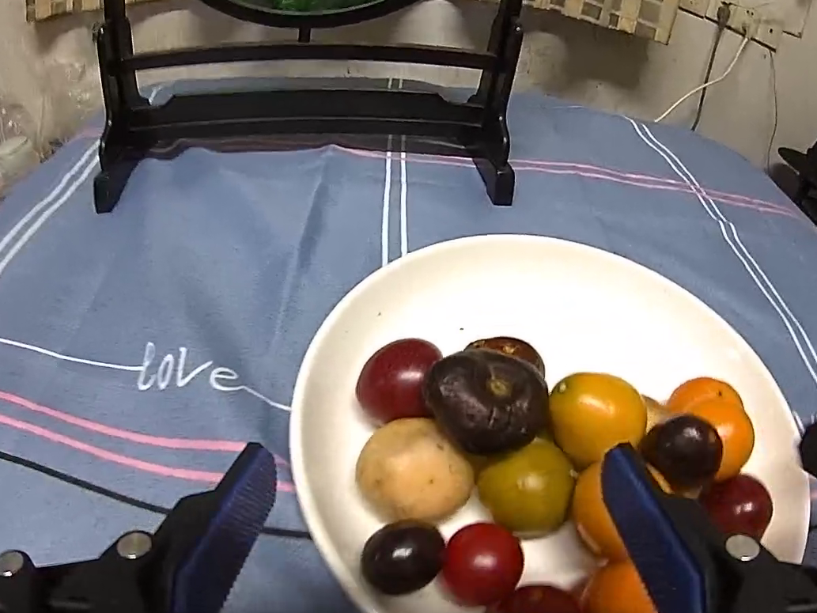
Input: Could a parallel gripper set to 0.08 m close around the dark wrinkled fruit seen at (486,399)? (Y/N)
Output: Y
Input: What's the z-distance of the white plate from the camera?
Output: Close to 0.286 m.
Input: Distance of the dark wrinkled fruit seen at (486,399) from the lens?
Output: Depth: 0.169 m.
